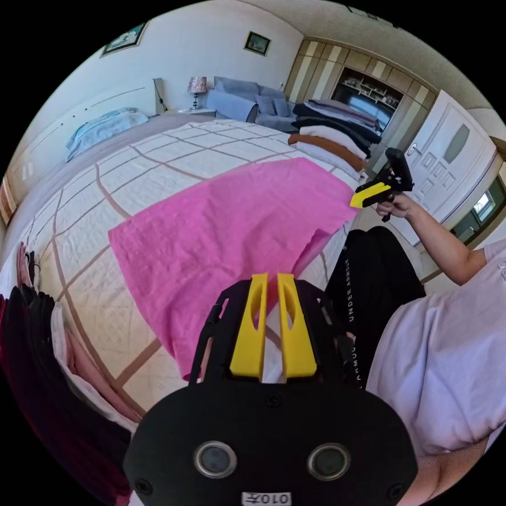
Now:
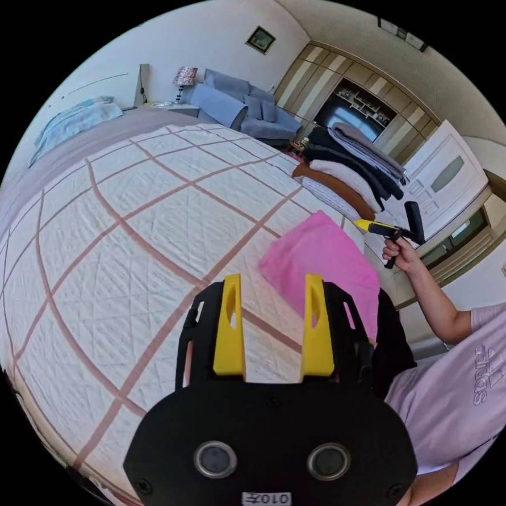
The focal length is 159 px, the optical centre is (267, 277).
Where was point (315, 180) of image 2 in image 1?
[306, 143]
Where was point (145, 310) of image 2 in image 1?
[172, 189]
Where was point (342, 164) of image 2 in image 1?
[323, 125]
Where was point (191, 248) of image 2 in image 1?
[204, 169]
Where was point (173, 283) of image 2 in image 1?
[191, 180]
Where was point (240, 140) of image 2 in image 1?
[248, 127]
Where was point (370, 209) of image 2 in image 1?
[356, 156]
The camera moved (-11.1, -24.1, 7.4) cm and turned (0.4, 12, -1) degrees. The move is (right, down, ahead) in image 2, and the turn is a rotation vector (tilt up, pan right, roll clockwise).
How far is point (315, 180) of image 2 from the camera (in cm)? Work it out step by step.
Same point in image 1: (306, 143)
Lens distortion: too large to triangulate
Depth by eye ≈ 51.3 cm
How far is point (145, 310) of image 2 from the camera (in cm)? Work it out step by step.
Same point in image 1: (172, 189)
Lens distortion: too large to triangulate
Depth by eye ≈ 16.4 cm
